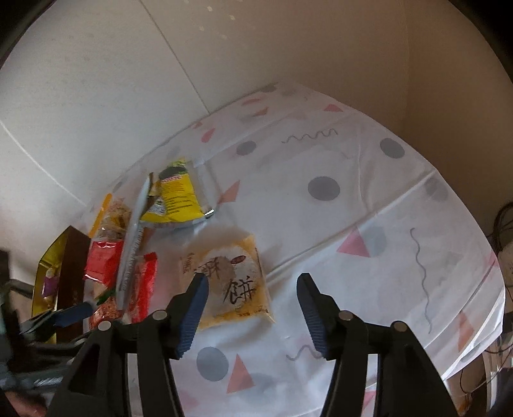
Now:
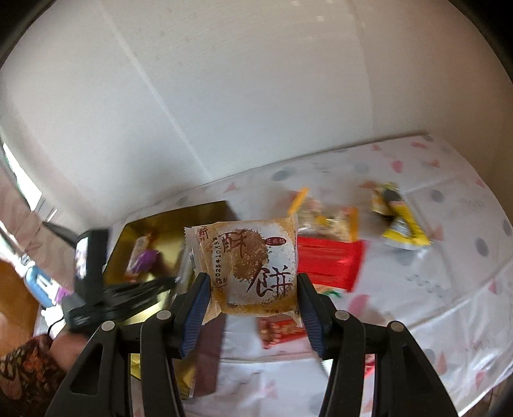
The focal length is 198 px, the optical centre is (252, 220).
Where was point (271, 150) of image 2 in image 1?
[114, 165]
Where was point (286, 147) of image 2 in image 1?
[124, 158]
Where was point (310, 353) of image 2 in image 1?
hidden
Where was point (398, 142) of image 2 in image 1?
[225, 108]
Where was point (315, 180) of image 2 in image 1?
[134, 182]
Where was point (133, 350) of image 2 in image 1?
on the gripper
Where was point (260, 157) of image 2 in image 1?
[109, 175]
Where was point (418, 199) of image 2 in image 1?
[217, 162]
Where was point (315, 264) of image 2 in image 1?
[98, 261]
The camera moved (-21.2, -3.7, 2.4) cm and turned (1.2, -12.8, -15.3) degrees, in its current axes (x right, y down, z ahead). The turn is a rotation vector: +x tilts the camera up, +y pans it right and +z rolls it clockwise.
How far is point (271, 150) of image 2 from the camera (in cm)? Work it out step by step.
In image 1: (114, 165)
Lens distortion: too large to triangulate
Estimated depth ≈ 36.7 cm
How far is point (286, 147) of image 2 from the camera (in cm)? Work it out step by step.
In image 1: (124, 158)
Lens distortion: too large to triangulate
Estimated depth ≈ 36.2 cm
